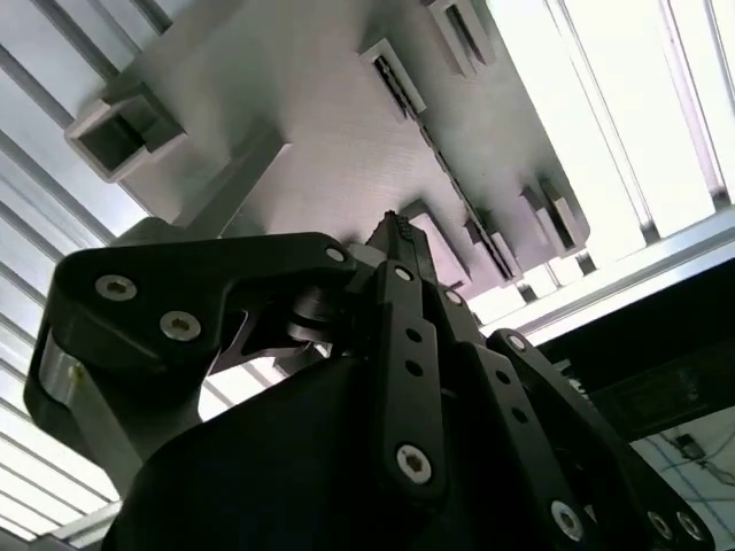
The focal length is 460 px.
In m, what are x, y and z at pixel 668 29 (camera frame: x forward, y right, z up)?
(0.212, 0.143, 0.114)

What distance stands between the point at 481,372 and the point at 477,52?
0.518ft

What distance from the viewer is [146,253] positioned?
87mm

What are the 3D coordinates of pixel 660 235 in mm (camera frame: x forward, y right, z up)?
(268, 175, 21)

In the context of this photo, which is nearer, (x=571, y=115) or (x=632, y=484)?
(x=632, y=484)

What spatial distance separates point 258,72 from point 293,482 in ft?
0.685

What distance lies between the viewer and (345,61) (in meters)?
0.219

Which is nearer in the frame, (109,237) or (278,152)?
(278,152)

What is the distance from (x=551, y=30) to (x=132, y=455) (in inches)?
9.38

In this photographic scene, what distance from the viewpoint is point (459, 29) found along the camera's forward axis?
0.194m

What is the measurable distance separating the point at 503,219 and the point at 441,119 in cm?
6.8

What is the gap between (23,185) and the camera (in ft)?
0.872

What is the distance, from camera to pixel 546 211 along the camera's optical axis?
231 mm

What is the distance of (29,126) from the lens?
0.810ft

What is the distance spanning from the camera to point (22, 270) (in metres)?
0.298

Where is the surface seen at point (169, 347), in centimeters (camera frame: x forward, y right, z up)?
(7.2, -3.1, -1.2)

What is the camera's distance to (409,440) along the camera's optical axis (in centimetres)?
6.9

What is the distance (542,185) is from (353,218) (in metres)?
0.106

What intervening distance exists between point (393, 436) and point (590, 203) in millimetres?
237

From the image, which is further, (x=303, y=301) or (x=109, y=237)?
(x=109, y=237)

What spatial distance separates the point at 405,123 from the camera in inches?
9.17

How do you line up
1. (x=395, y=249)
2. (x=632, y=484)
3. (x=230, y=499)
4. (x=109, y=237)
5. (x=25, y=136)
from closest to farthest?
(x=230, y=499) < (x=632, y=484) < (x=395, y=249) < (x=25, y=136) < (x=109, y=237)

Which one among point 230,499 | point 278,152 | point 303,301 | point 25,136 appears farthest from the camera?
point 25,136
